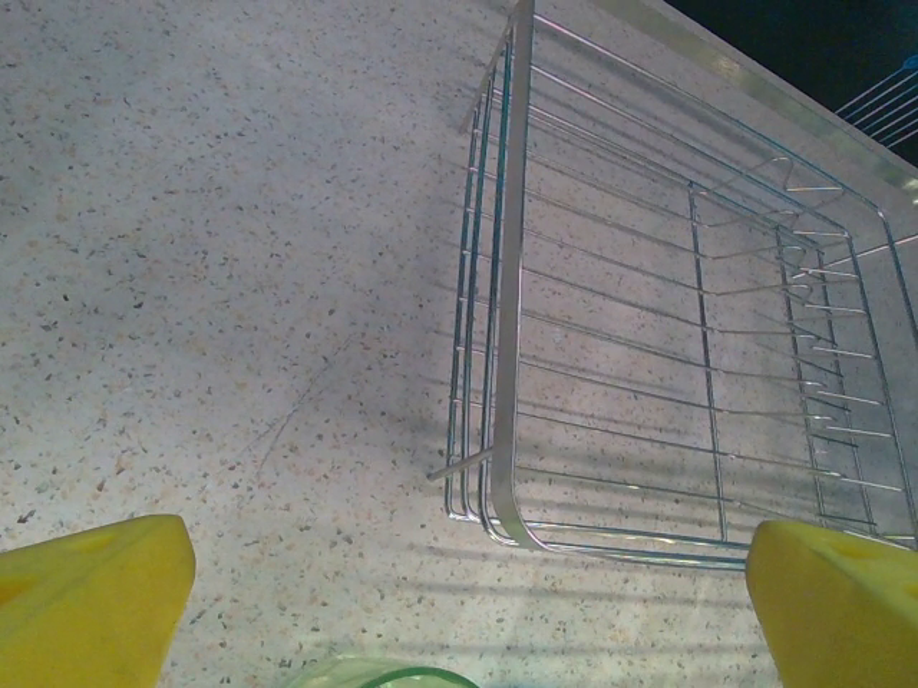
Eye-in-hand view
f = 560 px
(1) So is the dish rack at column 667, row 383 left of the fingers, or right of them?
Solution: right
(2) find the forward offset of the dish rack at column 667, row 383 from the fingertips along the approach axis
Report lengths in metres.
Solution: ~0.283 m
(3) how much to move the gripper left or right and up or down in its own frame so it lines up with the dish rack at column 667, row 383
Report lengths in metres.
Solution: right by 0.145 m, then down by 0.137 m
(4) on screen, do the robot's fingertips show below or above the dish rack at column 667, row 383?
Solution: below
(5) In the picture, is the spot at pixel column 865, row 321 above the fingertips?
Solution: yes
